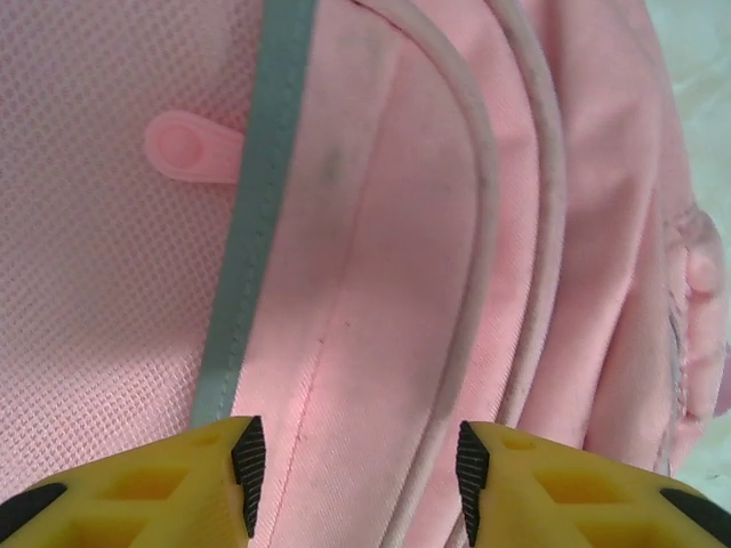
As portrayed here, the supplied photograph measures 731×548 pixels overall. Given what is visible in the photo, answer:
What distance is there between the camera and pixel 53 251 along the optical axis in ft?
0.27

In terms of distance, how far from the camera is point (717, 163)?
164mm

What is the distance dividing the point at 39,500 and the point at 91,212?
0.157 ft

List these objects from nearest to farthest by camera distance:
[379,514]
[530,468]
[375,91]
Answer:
[530,468] < [375,91] < [379,514]

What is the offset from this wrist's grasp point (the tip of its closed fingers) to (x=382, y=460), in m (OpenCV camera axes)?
(0.005, 0.013, 0.022)

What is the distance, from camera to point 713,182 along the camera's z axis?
166 mm

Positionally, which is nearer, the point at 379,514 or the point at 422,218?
the point at 422,218

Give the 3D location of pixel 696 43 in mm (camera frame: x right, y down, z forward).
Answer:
(114, -79, 150)

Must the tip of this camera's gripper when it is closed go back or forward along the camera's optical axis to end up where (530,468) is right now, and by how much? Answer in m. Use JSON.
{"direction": "back", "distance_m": 0.023}

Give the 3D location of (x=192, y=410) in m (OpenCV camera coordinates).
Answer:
(-0.037, 0.029, 0.099)

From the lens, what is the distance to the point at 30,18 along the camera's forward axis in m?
0.08

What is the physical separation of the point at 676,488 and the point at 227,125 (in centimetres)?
9.3

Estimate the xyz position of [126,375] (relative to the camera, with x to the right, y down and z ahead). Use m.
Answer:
(-0.048, 0.020, 0.093)

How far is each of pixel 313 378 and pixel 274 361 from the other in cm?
1.1

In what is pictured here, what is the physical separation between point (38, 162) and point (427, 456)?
0.11 metres

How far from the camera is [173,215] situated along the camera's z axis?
0.08 meters

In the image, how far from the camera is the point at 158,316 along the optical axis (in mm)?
89

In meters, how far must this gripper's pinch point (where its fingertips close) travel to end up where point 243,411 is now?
0.03

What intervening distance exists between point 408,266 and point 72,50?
0.08m

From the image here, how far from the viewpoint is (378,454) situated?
0.11 metres

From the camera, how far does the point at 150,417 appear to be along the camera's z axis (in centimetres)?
9.8

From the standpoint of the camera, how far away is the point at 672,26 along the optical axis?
0.15 metres

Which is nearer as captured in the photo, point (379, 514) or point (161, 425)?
point (161, 425)

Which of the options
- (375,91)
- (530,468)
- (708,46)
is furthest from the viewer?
(708,46)

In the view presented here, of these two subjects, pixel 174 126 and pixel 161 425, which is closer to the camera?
pixel 174 126

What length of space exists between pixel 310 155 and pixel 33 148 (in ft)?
0.16

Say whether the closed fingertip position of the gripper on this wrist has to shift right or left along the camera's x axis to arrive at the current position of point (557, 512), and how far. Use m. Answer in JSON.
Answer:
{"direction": "right", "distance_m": 0.026}
